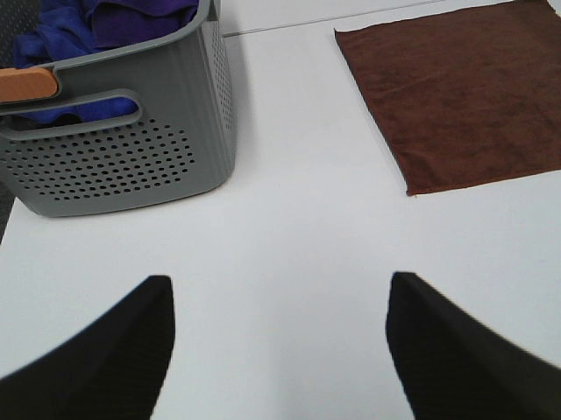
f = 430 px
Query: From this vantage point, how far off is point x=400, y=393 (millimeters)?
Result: roughly 334 millimeters
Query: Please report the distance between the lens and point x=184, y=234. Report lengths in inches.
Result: roughly 17.6 inches
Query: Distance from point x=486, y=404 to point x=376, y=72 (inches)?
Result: roughly 22.2 inches
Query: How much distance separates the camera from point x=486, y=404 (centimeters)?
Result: roughly 7.0 centimeters
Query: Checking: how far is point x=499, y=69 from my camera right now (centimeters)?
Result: roughly 57.1 centimeters
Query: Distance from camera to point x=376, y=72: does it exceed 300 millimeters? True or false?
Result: true
